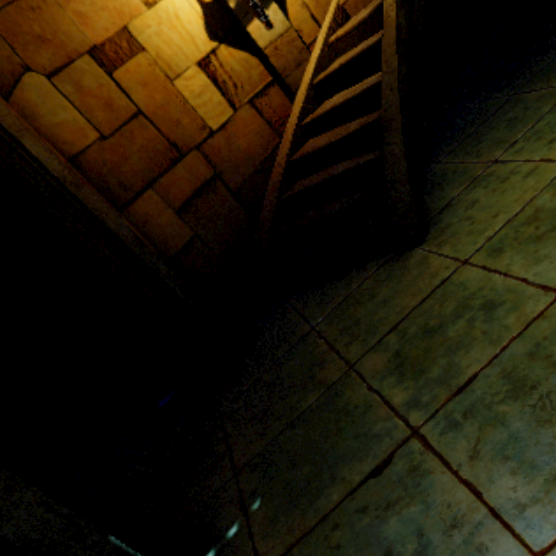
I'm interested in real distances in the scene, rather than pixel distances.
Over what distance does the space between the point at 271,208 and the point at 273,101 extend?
1.43 m

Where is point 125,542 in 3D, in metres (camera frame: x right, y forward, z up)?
(-0.85, 3.22, -1.51)

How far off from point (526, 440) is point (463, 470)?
1.08 ft

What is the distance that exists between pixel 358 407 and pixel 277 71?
4981 millimetres

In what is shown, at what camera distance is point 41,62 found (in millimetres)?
6216

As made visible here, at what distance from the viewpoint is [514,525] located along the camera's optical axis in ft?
6.49

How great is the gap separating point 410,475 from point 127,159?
15.9ft

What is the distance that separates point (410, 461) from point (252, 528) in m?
1.14

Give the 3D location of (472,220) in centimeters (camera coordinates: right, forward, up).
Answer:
(158, 445, 46)

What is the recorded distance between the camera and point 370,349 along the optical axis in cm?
398

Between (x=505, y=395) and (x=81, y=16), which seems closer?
(x=505, y=395)

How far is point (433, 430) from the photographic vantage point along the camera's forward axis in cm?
278

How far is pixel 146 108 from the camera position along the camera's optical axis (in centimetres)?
673

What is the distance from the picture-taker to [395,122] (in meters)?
5.02

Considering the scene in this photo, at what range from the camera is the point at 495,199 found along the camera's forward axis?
445 centimetres

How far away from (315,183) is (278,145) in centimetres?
136

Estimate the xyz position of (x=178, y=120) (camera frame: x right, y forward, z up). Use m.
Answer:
(-1.01, 6.89, 1.67)

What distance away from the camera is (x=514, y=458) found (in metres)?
2.24

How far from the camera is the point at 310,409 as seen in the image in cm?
391
